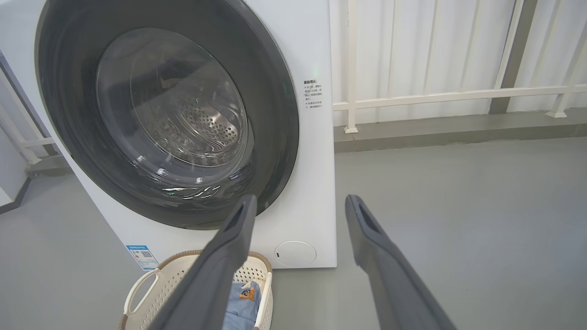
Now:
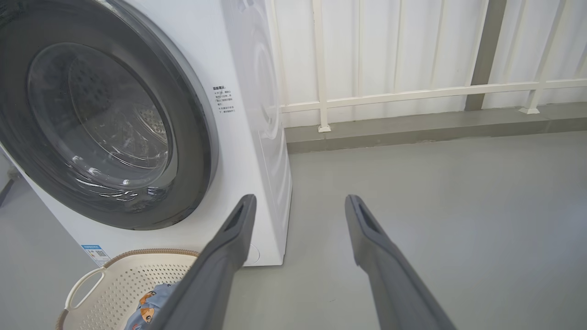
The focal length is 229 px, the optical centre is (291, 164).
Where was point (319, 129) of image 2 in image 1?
[346, 130]
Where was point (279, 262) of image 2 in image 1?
[335, 264]
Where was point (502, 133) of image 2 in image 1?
[529, 136]
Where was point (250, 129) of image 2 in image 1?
[332, 125]
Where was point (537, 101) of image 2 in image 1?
[564, 105]
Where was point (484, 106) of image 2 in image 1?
[509, 109]
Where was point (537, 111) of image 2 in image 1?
[564, 114]
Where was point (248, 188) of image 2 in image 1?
[320, 187]
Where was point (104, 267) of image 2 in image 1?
[158, 269]
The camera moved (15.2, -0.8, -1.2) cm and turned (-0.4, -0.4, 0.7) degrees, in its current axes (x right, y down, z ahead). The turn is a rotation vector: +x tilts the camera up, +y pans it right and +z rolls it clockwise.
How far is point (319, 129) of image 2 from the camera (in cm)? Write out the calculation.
In image 1: (346, 130)
Lens distortion: small
Without the rotation = (346, 130) rotated by (0.4, 0.4, -0.7) degrees = (347, 128)
Parallax in x = 347 - 319 = 28 px
Pixels from centre = 347 - 291 = 56 px
Depth = (focal length · move right - pixels from centre · move ahead) / parallax = (229 · 15.2 - 56 · (-1.2)) / 28 = (3480.8 - (-67.2)) / 28 = 3548 / 28 = 126.7 cm
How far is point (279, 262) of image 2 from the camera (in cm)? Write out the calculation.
In image 1: (335, 264)
Lens distortion: small
Without the rotation = (335, 264) rotated by (0.4, 0.4, -0.7) degrees = (338, 262)
Parallax in x = 338 - 279 = 59 px
Pixels from centre = 338 - 291 = 47 px
Depth = (focal length · move right - pixels from centre · move ahead) / parallax = (229 · 15.2 - 47 · (-1.2)) / 59 = (3480.8 - (-56.4)) / 59 = 3537.2 / 59 = 60.0 cm
